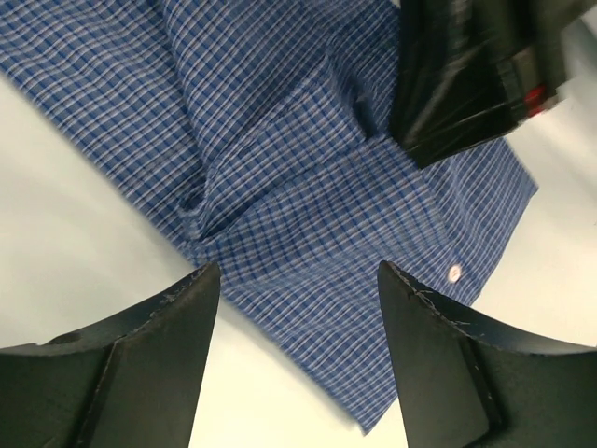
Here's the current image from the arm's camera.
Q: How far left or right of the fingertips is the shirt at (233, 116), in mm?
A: Estimate: 41 mm left.
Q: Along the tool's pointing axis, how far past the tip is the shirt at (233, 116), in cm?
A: 11.9 cm in the pointing direction.
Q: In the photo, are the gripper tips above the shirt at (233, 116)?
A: No.
